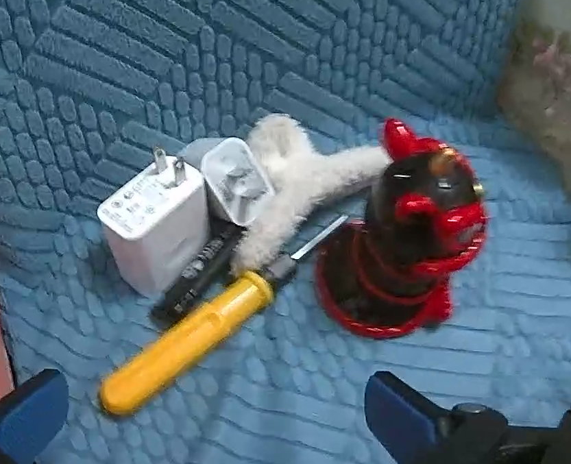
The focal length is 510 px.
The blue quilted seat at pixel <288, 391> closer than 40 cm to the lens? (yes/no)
Yes.
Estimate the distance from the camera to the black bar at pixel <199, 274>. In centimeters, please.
25
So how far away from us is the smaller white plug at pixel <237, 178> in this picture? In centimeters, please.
25
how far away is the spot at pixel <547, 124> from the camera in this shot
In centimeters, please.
33
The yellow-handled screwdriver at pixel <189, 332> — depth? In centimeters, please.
23
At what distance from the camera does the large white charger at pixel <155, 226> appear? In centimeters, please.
23
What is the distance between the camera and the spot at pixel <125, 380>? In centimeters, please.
21
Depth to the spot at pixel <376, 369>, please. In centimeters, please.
24
